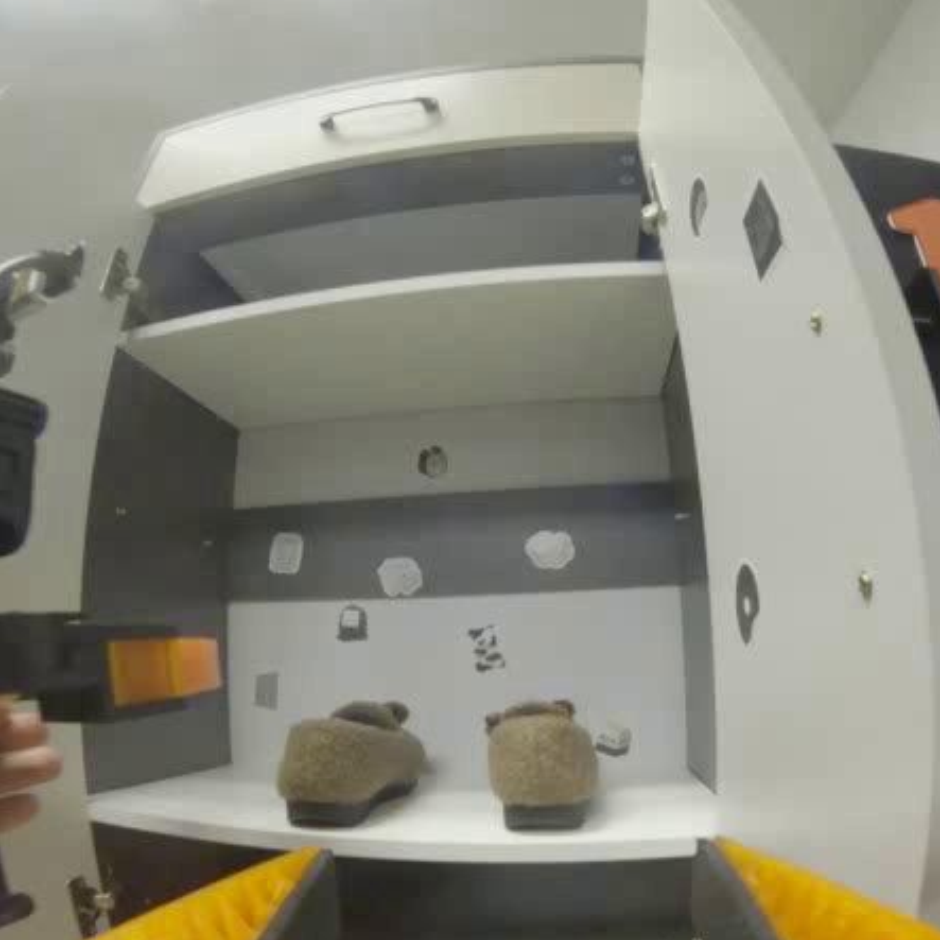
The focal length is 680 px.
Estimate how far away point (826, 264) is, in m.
0.183
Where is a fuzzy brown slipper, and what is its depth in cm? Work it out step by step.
Position in the image: (537, 745)
Endpoints: (491, 770), (595, 762)
Size in pixels = √((595 − 491)² + (770 − 762)²) = 104 px
Actual size ≈ 7.0 cm
Distance from the camera = focal length × actual size / size in pixels = 680 × 7.0 / 104 = 45.8 cm
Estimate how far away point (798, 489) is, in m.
0.242
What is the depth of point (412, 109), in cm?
50.2
